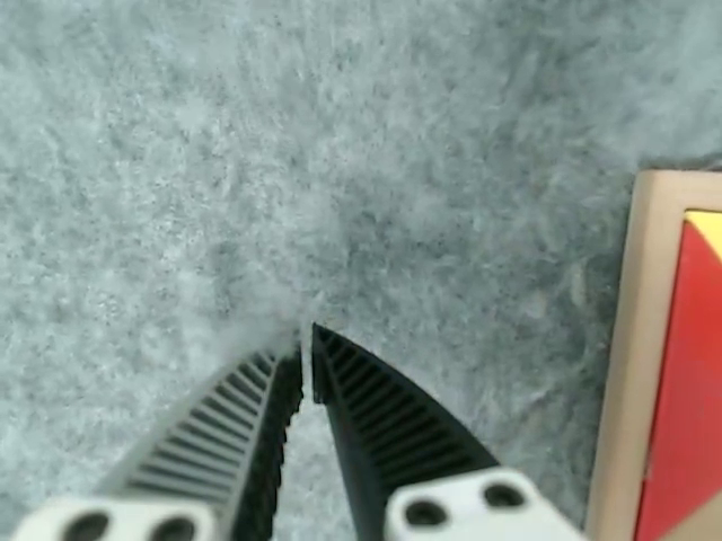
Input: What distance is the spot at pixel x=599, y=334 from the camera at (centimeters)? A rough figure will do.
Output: 14cm
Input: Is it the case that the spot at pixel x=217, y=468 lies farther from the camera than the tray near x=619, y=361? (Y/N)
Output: N
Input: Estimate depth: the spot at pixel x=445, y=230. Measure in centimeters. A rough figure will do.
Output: 13cm
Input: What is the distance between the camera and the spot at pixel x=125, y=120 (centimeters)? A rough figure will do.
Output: 12cm
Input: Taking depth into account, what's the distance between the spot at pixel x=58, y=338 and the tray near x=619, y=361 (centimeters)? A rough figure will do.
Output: 14cm
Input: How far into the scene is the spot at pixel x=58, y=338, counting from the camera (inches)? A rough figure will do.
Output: 5in
